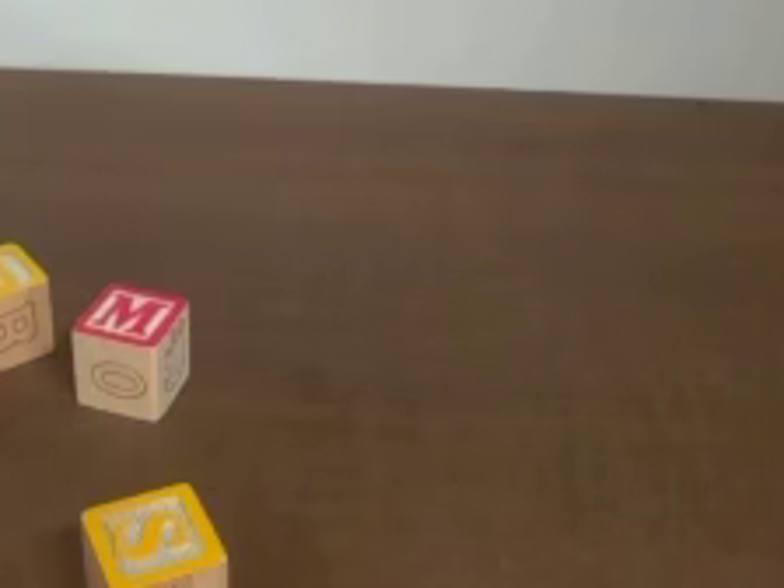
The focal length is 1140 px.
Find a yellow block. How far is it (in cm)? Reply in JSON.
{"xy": [155, 544], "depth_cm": 29.0}
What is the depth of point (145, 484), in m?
0.353
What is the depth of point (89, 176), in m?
0.532
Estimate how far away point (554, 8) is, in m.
0.606
